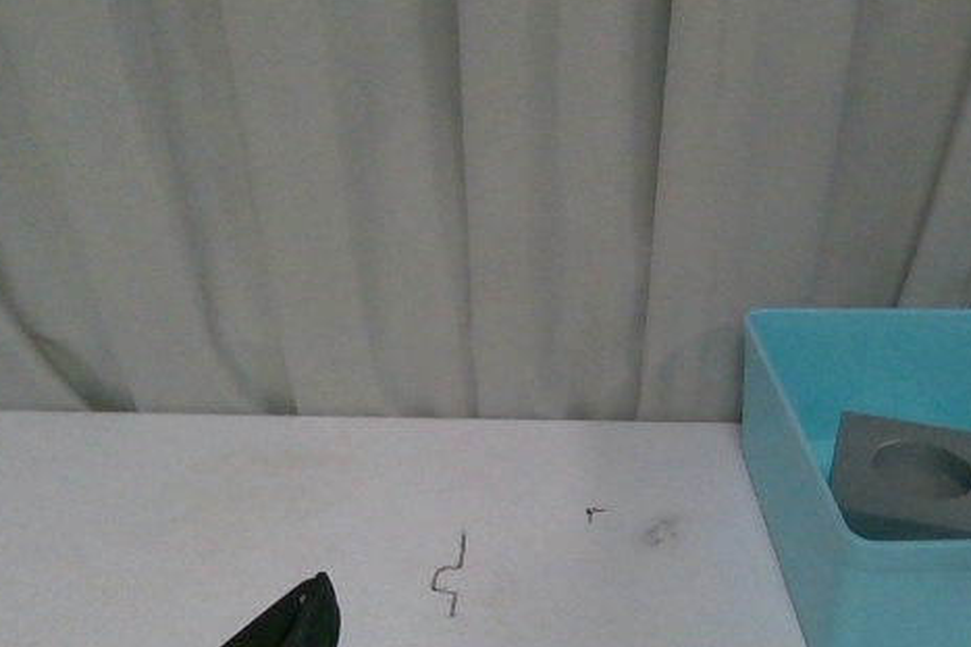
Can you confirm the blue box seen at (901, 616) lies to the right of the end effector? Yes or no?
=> Yes.
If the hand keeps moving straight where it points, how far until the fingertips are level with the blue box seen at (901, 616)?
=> 8.0 in.
